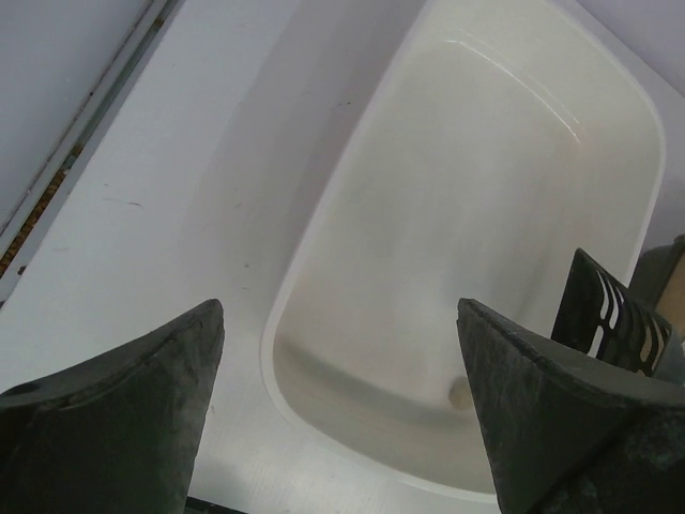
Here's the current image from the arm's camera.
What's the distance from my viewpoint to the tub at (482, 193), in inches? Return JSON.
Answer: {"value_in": 18.8}
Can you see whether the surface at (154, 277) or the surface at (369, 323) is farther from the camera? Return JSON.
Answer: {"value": "surface at (369, 323)"}
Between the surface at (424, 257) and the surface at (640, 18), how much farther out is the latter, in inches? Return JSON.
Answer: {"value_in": 2.8}
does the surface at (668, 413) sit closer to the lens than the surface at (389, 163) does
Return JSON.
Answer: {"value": true}
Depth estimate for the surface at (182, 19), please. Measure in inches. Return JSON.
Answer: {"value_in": 14.9}
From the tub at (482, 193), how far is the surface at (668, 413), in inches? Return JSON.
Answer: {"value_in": 17.8}
